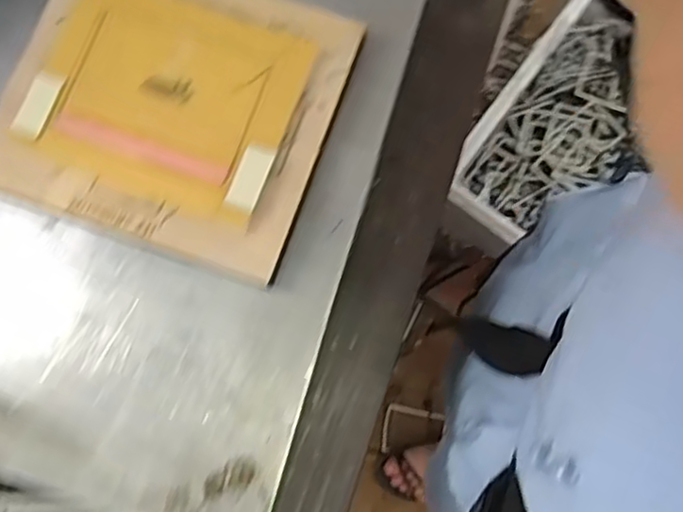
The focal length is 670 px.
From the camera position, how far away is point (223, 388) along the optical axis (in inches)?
14.50

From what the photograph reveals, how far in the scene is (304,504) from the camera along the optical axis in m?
0.379

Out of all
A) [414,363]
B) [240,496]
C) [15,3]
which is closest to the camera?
[240,496]

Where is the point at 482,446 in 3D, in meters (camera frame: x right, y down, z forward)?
(0.079, 0.106, 0.380)

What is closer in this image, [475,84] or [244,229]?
[244,229]

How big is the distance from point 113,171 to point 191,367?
114 millimetres

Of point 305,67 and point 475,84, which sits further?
point 475,84

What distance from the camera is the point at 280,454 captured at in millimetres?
361

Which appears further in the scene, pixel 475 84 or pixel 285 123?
pixel 475 84

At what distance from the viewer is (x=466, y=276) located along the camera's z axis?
4.156 feet

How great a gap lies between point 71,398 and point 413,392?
37.57 inches

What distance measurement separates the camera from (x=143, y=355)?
0.365 metres

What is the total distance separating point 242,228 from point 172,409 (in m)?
0.103

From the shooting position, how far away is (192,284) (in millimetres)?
374

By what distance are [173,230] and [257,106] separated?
8.1 centimetres

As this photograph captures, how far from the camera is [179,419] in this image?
36.2 cm

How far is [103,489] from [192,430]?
0.178 ft

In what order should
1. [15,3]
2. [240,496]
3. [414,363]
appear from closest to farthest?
[240,496] → [15,3] → [414,363]

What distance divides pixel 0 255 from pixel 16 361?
0.063 meters

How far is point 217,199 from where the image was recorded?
357 mm

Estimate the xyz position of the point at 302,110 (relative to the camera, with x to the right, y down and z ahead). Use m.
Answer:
(-0.022, -0.081, 0.372)

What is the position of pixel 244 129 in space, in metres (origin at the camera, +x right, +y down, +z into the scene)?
(-0.052, -0.069, 0.362)

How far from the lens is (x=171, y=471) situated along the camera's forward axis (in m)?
0.356
